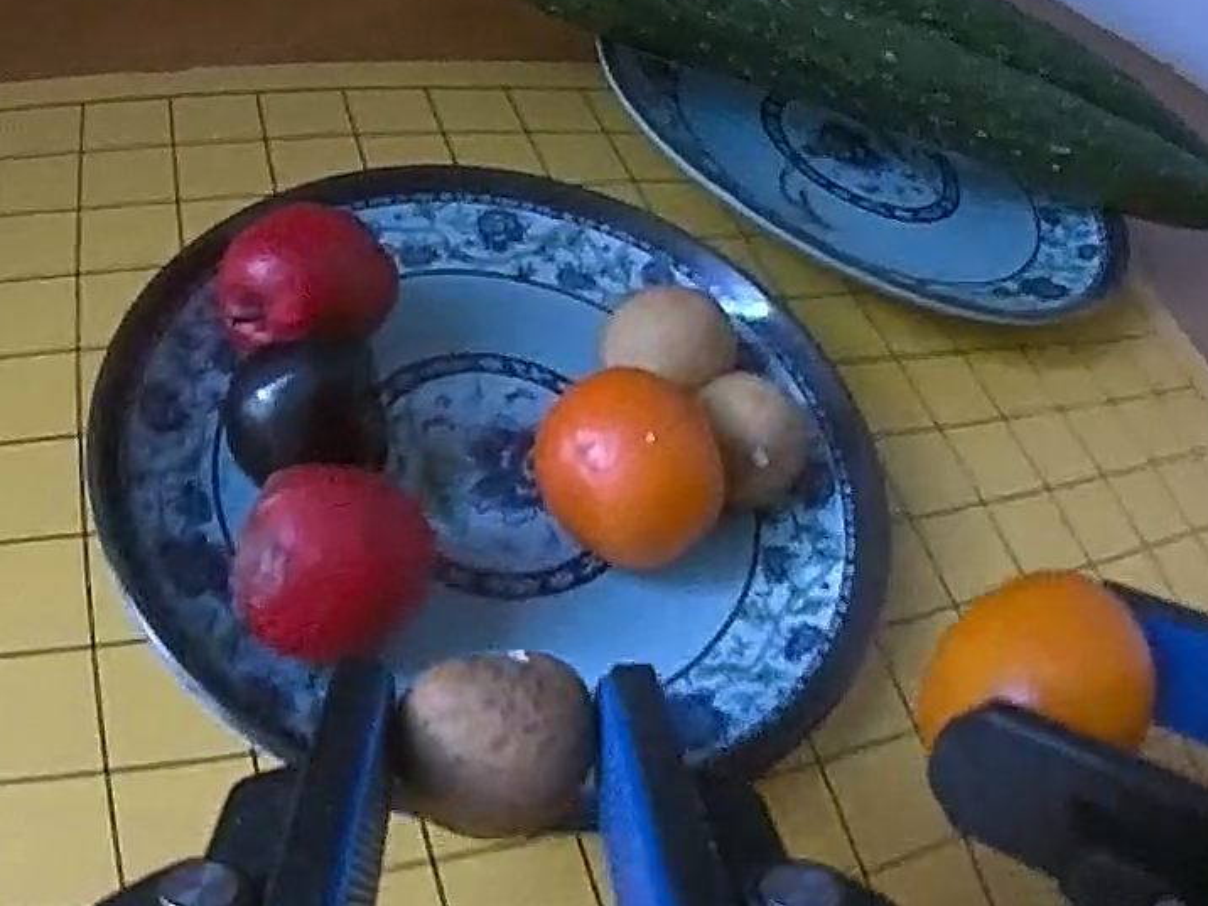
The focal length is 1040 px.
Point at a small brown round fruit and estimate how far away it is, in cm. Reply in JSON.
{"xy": [498, 738], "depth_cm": 10.8}
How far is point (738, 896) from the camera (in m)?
0.079
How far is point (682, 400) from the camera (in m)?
0.172
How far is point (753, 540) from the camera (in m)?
0.193
